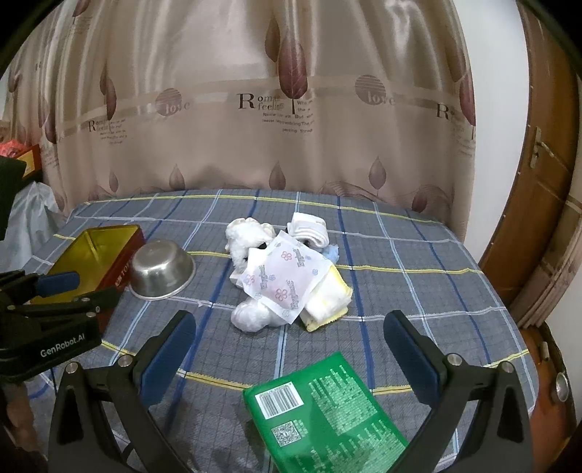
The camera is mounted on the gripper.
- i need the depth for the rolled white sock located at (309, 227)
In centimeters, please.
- 33.3 centimeters.
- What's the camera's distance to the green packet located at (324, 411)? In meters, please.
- 0.135 meters.
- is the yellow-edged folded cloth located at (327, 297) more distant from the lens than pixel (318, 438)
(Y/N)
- Y.
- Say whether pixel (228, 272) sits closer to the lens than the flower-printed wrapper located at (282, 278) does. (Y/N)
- N.
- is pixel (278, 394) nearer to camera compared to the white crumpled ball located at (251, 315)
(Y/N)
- Y.
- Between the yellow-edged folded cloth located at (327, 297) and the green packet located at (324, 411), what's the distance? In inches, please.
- 6.0 inches.
